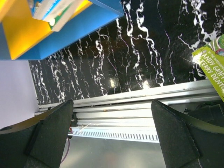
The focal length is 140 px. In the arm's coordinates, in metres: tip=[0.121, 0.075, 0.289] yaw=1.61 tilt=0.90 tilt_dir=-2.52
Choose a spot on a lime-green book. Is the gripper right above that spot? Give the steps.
Lime-green book: pixel (210, 66)
Going straight down, the gripper lands at: (170, 79)
Offset right in the image ≈ 0.087 m
Offset up in the image ≈ 0.035 m
Image right, in the arm's axes = (cos(yaw), sin(yaw)) = (cos(1.61), sin(1.61)) = (-0.039, 0.999)
Image up, in the arm's axes = (-sin(yaw), cos(yaw)) = (-0.999, -0.039)
Move = offset right × image right + offset up × image up = 0.087 × (-0.039, 0.999) + 0.035 × (-0.999, -0.039) = (-0.038, 0.086) m
Target = tip + move = (0.121, 0.075) + (-0.038, 0.086) = (0.083, 0.161) m
Length of the move = √((-0.038)² + 0.086²) = 0.094 m
Lined up (within 0.02 m)? 0.094 ≥ 0.02, so no
